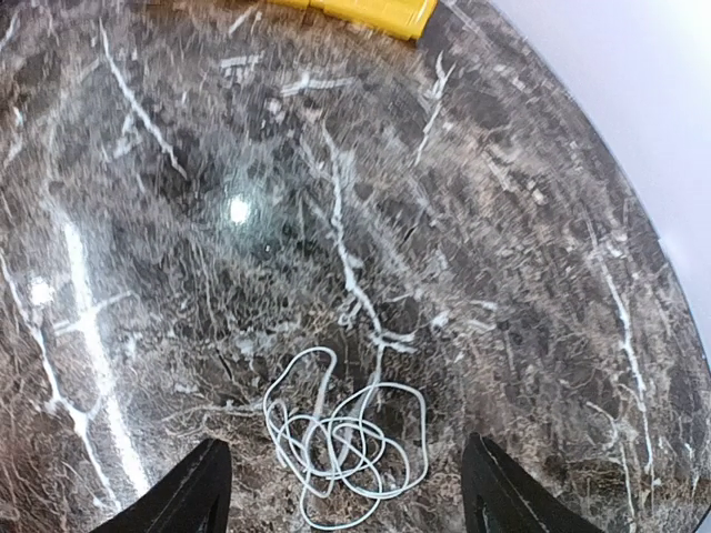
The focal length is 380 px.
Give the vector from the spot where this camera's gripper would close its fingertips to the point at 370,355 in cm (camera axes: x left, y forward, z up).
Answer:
(-1.7, 15.9, -0.8)

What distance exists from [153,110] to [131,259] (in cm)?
14.0

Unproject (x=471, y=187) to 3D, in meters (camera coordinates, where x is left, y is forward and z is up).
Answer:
(-0.110, 0.314, 0.070)

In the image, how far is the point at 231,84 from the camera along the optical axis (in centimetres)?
30.8

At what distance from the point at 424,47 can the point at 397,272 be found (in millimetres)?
270

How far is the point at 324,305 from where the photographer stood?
0.26 meters

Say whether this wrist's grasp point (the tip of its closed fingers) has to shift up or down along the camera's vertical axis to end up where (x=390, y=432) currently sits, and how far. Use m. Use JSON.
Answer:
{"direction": "down", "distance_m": 0.058}

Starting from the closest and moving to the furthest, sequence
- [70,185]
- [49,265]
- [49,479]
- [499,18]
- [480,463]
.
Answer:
[480,463], [49,479], [49,265], [70,185], [499,18]

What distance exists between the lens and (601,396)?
27.2 cm

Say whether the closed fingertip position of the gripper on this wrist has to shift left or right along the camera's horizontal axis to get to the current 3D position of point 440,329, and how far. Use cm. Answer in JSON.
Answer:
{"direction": "right", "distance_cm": 6.8}

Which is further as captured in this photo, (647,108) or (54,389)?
(647,108)

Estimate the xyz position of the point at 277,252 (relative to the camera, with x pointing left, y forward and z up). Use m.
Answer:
(0.048, 0.265, 0.010)

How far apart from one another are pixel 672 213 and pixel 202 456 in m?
0.53

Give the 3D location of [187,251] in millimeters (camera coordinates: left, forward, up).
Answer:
(112, 253, 11)

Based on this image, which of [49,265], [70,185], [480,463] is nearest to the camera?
[480,463]

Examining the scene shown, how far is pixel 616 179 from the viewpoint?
363 mm

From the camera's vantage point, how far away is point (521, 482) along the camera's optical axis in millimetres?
67

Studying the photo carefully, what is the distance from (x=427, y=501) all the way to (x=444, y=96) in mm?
357

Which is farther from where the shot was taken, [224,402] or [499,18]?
[499,18]

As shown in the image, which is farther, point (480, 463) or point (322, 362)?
point (322, 362)

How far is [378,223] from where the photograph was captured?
286mm

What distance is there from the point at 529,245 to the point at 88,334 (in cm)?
35.5

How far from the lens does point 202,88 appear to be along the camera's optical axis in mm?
301

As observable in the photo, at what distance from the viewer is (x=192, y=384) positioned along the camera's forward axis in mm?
226

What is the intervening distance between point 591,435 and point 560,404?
0.162 feet

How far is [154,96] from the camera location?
0.29 m

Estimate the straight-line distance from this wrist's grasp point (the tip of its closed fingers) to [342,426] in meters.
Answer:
0.15
